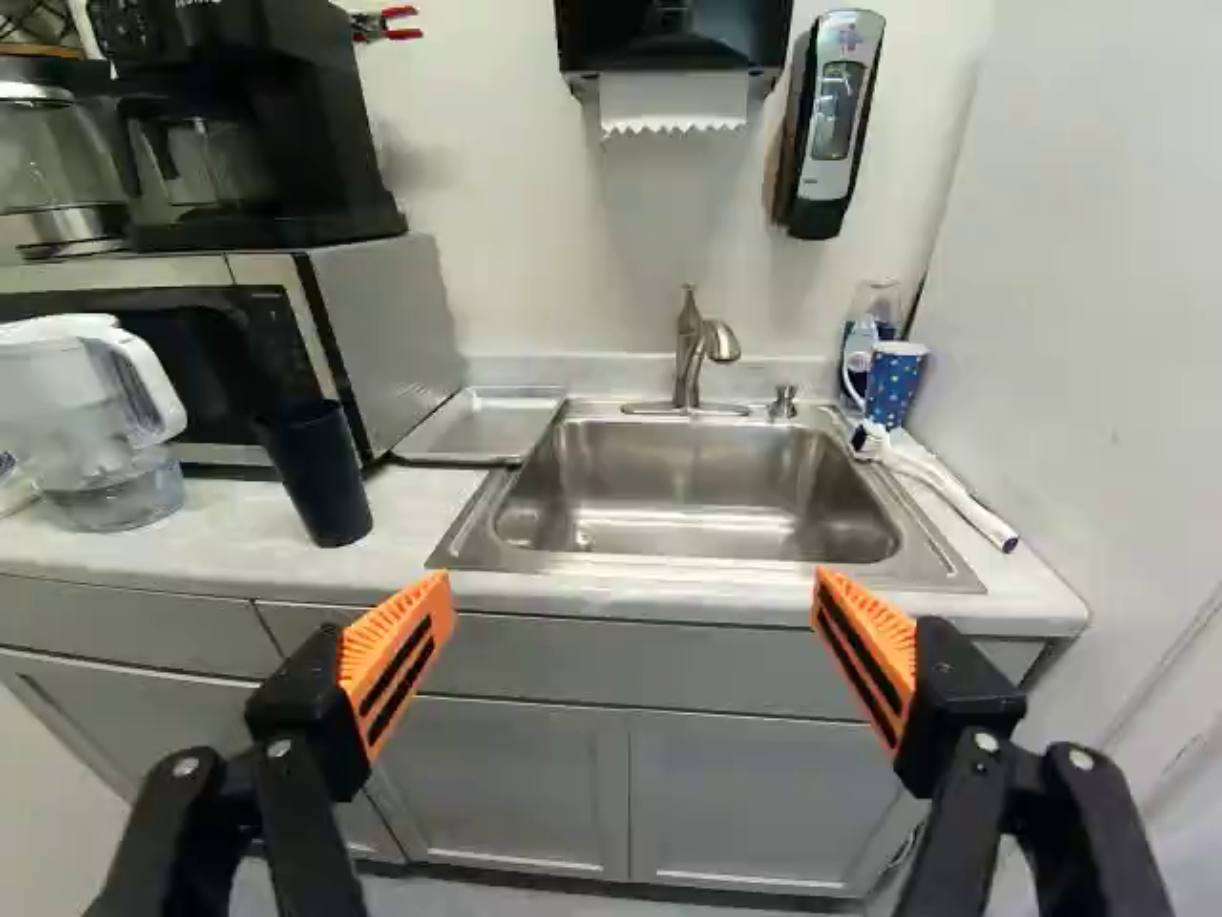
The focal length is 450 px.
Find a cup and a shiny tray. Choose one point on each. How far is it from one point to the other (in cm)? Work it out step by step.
Cup: at (319, 476), depth ≈ 47.9 cm
Shiny tray: at (482, 426), depth ≈ 78.6 cm
Difference in the image plane ≈ 11.5 cm
Depth difference = 78.6 − 47.9 = 30.7 cm
Total distance = √(difference in the image plane² + depth difference²) = √(11.5² + 30.7²) = 32.8 cm
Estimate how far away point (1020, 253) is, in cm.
53.6
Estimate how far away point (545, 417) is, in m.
0.822
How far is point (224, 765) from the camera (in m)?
0.104
